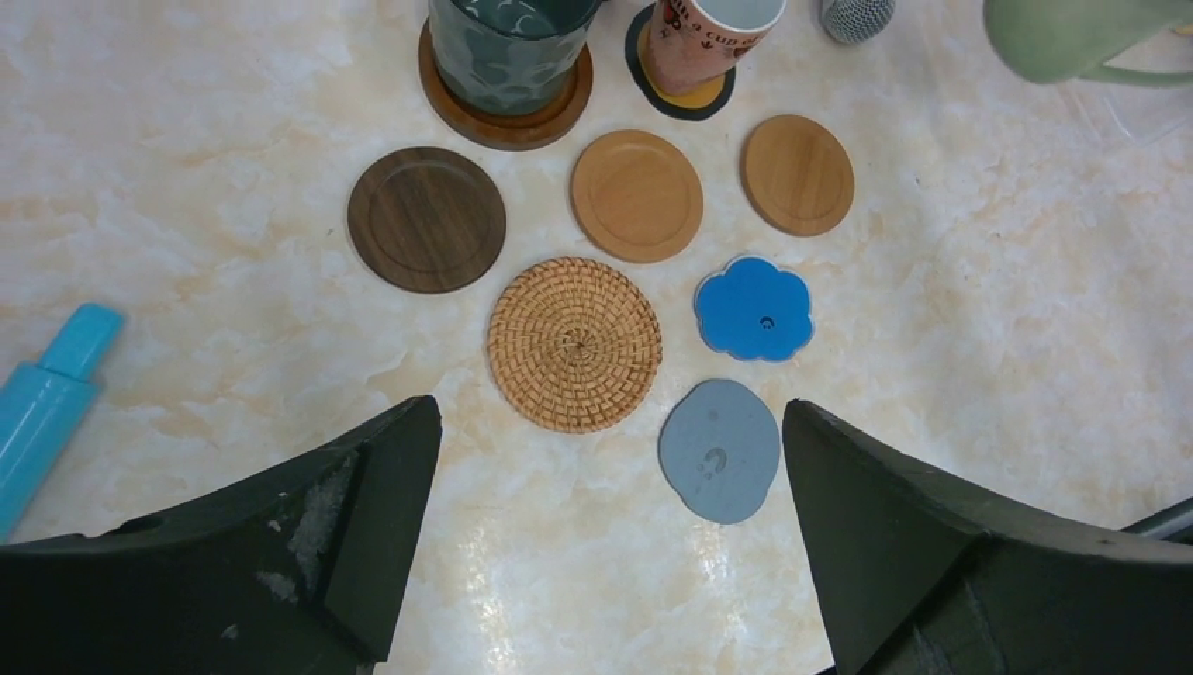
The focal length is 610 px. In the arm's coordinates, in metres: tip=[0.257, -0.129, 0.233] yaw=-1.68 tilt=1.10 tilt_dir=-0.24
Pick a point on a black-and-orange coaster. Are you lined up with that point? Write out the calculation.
Black-and-orange coaster: at (694, 106)
Going straight down, the gripper lands at: (509, 445)
Offset right in the picture ≈ 0.117 m
Offset up in the picture ≈ 0.234 m
Picture right, in the arm's axes = (cos(yaw), sin(yaw)) = (cos(-1.68), sin(-1.68)) = (-0.109, -0.994)
Picture up, in the arm's axes = (-sin(yaw), cos(yaw)) = (0.994, -0.109)
Move = offset right × picture right + offset up × picture up = 0.117 × (-0.109, -0.994) + 0.234 × (0.994, -0.109) = (0.220, -0.142) m
New position = tip + move = (0.257, -0.129) + (0.220, -0.142) = (0.477, -0.271) m
Length of the move = √(0.220² + (-0.142)²) = 0.262 m
Lined up (within 0.02 m)? 0.262 ≥ 0.02, so no
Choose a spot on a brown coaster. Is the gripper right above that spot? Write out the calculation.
Brown coaster: at (573, 324)
Going straight down, the gripper lands at: (509, 445)
Offset right in the picture ≈ 0.034 m
Offset up in the picture ≈ 0.073 m
Picture right, in the arm's axes = (cos(yaw), sin(yaw)) = (cos(-1.68), sin(-1.68)) = (-0.109, -0.994)
Picture up, in the arm's axes = (-sin(yaw), cos(yaw)) = (0.994, -0.109)
Move = offset right × picture right + offset up × picture up = 0.034 × (-0.109, -0.994) + 0.073 × (0.994, -0.109) = (0.069, -0.042) m
New position = tip + move = (0.257, -0.129) + (0.069, -0.042) = (0.326, -0.171) m
Length of the move = √(0.069² + (-0.042)²) = 0.081 m
Lined up (within 0.02 m)? 0.081 ≥ 0.02, so no
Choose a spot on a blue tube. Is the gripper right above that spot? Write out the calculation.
Blue tube: at (47, 394)
Going straight down, the gripper lands at: (509, 445)
Offset right in the picture ≈ -0.215 m
Offset up in the picture ≈ 0.018 m
Picture right, in the arm's axes = (cos(yaw), sin(yaw)) = (cos(-1.68), sin(-1.68)) = (-0.109, -0.994)
Picture up, in the arm's axes = (-sin(yaw), cos(yaw)) = (0.994, -0.109)
Move = offset right × picture right + offset up × picture up = -0.215 × (-0.109, -0.994) + 0.018 × (0.994, -0.109) = (0.041, 0.212) m
New position = tip + move = (0.257, -0.129) + (0.041, 0.212) = (0.298, 0.083) m
Length of the move = √(0.041² + 0.212²) = 0.216 m
Lined up (within 0.02 m)? 0.216 ≥ 0.02, so no
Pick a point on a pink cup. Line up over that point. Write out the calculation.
Pink cup: at (706, 31)
Going straight down, the gripper lands at: (509, 445)
Offset right in the picture ≈ 0.090 m
Offset up in the picture ≈ 0.225 m
Picture right, in the arm's axes = (cos(yaw), sin(yaw)) = (cos(-1.68), sin(-1.68)) = (-0.109, -0.994)
Picture up, in the arm's axes = (-sin(yaw), cos(yaw)) = (0.994, -0.109)
Move = offset right × picture right + offset up × picture up = 0.090 × (-0.109, -0.994) + 0.225 × (0.994, -0.109) = (0.214, -0.114) m
New position = tip + move = (0.257, -0.129) + (0.214, -0.114) = (0.471, -0.243) m
Length of the move = √(0.214² + (-0.114)²) = 0.242 m
Lined up to begin with (within 0.02 m)? 0.242 ≥ 0.02, so no
